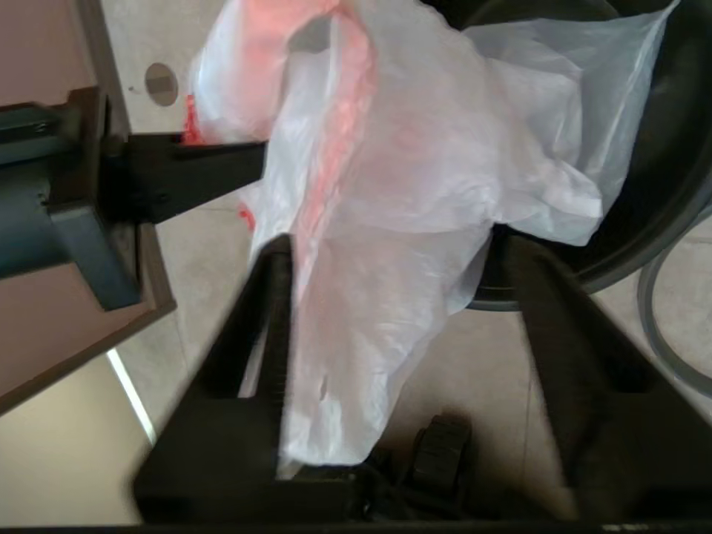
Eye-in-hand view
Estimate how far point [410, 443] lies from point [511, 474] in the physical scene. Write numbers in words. Six inches.
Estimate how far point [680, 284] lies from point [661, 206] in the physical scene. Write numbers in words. Twelve inches.
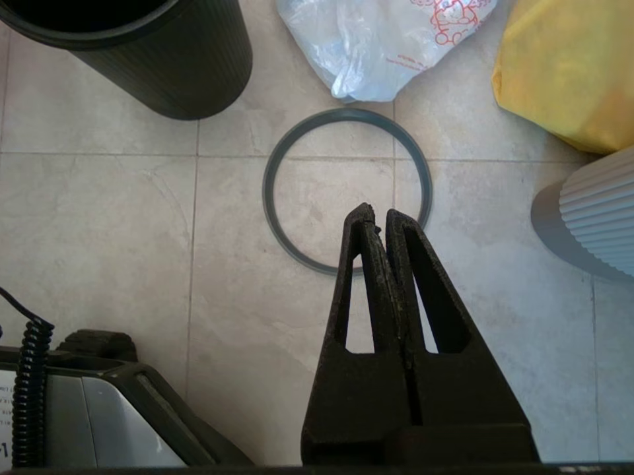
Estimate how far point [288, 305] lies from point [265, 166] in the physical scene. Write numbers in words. Eight inches.
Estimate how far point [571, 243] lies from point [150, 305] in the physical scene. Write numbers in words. Twenty-four inches.
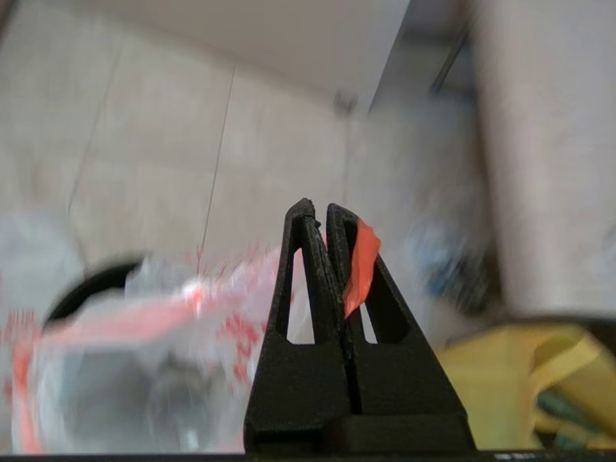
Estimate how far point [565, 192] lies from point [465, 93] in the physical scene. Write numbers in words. Twenty-four inches.
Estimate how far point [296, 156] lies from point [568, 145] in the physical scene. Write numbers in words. Twenty-one inches.
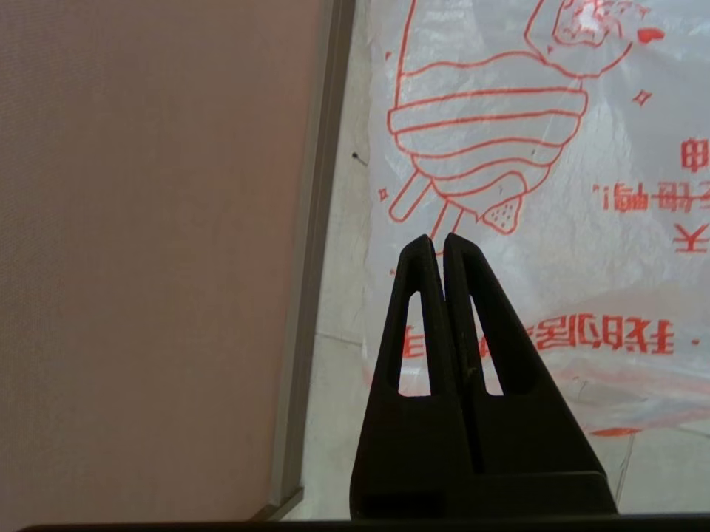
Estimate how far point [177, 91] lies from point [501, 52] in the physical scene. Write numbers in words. Eight inches.
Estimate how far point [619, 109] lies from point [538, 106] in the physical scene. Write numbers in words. Two inches.
